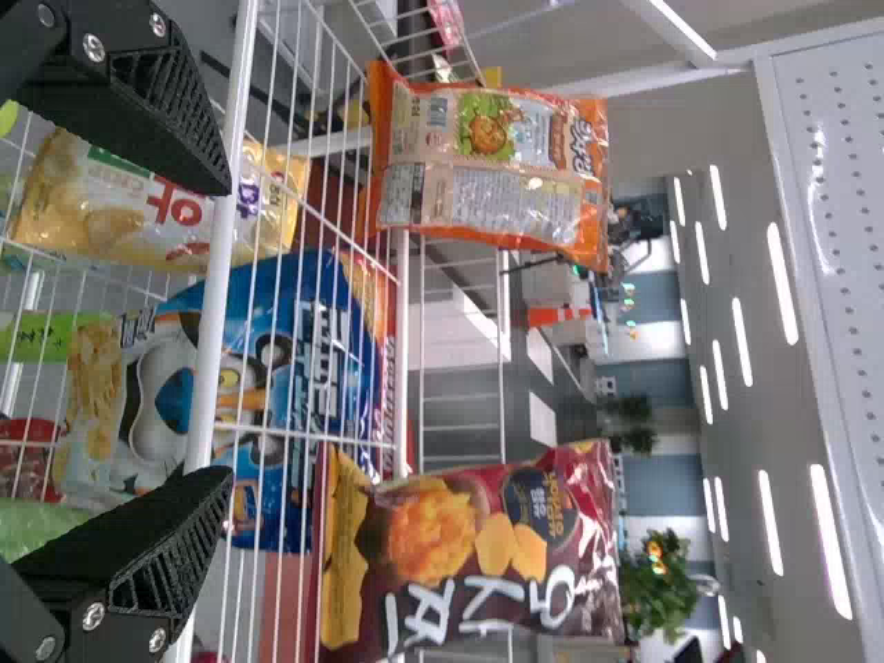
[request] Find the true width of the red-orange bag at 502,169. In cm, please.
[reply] 13.6 centimeters
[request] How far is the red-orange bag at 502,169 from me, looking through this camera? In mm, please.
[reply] 472 millimeters
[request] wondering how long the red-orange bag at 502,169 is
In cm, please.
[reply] 21.5 centimeters
